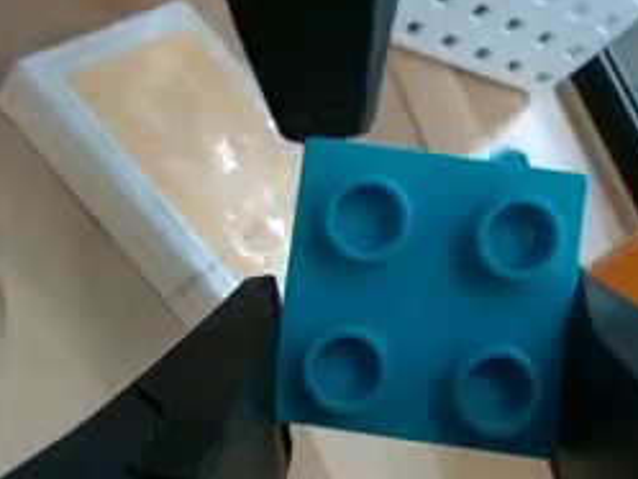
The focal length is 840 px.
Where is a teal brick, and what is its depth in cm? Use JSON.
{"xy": [439, 318], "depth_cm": 9.2}
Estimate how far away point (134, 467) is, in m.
0.061
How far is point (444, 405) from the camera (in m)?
0.092
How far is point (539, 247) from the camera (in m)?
0.092
